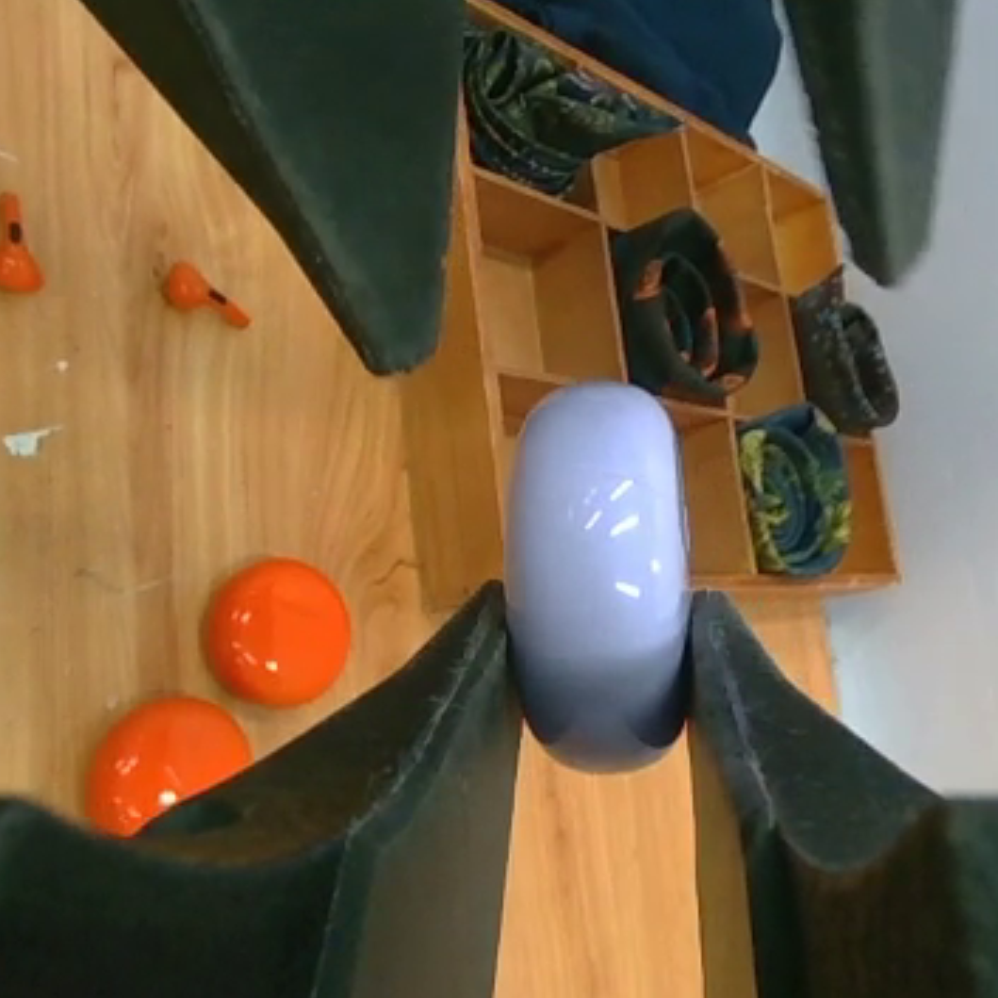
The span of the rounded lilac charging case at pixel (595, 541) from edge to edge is 2.0 centimetres.
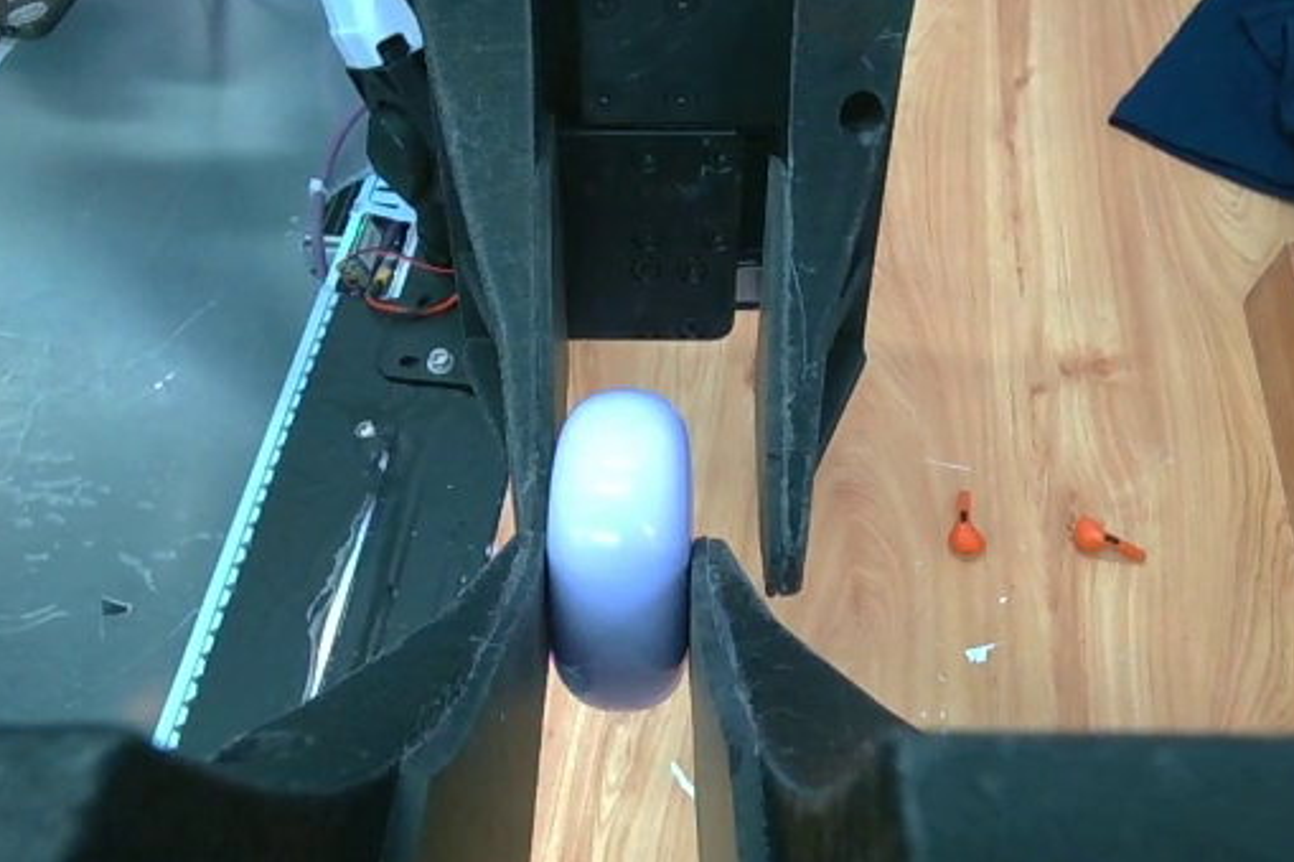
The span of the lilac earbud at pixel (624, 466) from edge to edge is 1.9 centimetres.
